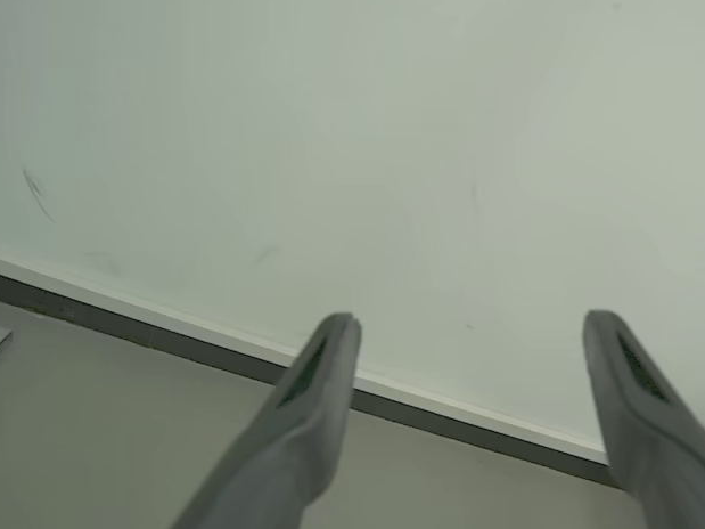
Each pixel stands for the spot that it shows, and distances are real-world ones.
pixel (106, 518) to pixel (550, 108) dist:
24.8 inches.
measured depth of pixel (550, 165):
24.0 inches.
depth at pixel (657, 23):
20.6 inches.
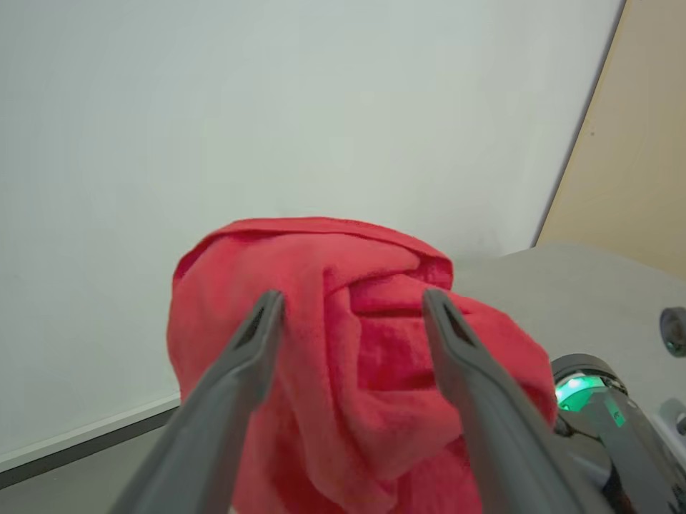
pixel (627, 179) to pixel (127, 238) dist:
61.7 inches.
measured depth of pixel (670, 116):
44.4 inches.
depth at pixel (431, 213):
41.3 inches.
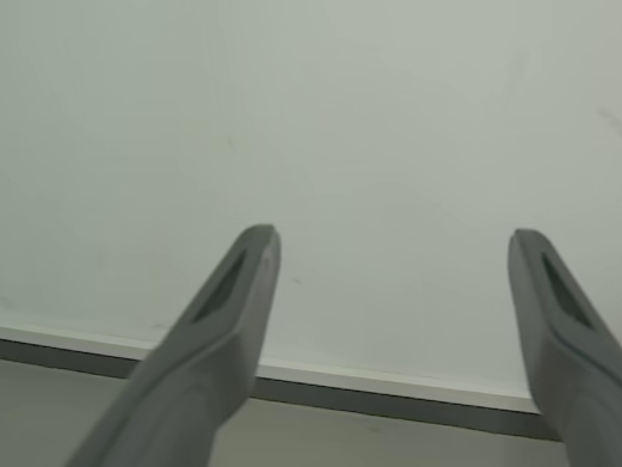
pixel (37, 460) to pixel (352, 37) dist:
25.5 inches.
measured depth of pixel (159, 422):
3.0 inches.
depth at pixel (567, 117):
22.7 inches.
